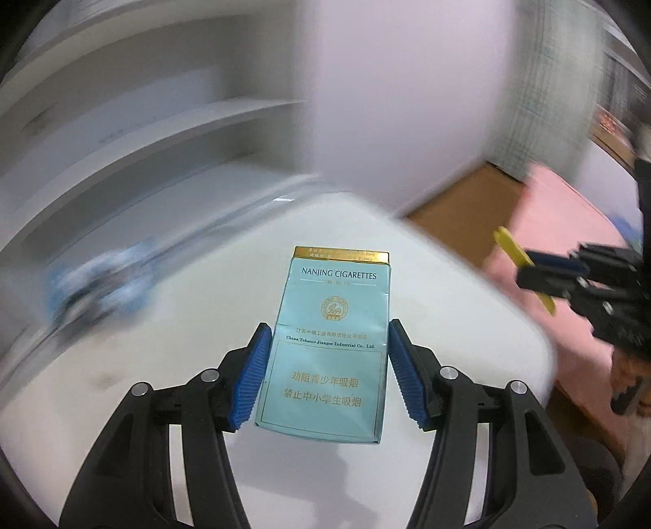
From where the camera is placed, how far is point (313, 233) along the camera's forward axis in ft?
0.945

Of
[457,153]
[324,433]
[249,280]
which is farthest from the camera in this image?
[457,153]

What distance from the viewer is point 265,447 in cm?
13.7

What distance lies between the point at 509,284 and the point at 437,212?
1.010 m

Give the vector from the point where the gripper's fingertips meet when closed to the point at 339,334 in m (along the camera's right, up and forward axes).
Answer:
(0.006, 0.002, -0.017)

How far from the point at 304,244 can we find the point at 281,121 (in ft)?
0.732

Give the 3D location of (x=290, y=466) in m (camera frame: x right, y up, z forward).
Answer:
(-0.024, -0.139, 0.129)

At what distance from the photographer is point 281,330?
0.115m

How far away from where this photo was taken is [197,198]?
1.090 ft

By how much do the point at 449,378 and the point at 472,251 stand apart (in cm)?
146.2

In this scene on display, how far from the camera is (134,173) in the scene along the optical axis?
0.962 ft

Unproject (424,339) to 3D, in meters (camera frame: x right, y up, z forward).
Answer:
(0.087, -0.067, 0.202)

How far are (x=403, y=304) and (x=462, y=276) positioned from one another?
89 millimetres

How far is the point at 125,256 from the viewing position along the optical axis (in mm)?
195

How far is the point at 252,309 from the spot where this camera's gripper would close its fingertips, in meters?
0.108

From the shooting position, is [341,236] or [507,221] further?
[507,221]

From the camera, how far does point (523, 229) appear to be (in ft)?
2.431

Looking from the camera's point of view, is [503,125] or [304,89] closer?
[304,89]

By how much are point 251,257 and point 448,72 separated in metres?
1.209

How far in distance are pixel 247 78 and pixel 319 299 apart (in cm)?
42.0

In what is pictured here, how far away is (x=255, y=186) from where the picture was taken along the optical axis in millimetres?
353

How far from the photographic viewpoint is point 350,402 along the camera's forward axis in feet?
0.310

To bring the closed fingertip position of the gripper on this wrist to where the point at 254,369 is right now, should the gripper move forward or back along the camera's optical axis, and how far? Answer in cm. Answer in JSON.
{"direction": "back", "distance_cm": 4.2}

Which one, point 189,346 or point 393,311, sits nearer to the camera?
point 189,346

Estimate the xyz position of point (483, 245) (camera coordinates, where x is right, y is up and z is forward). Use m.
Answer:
(0.972, 0.118, 1.325)

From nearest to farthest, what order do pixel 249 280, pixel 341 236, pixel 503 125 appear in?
pixel 249 280 → pixel 341 236 → pixel 503 125

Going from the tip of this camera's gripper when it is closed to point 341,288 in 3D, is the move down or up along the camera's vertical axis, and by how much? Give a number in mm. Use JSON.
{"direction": "up", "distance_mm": 22}
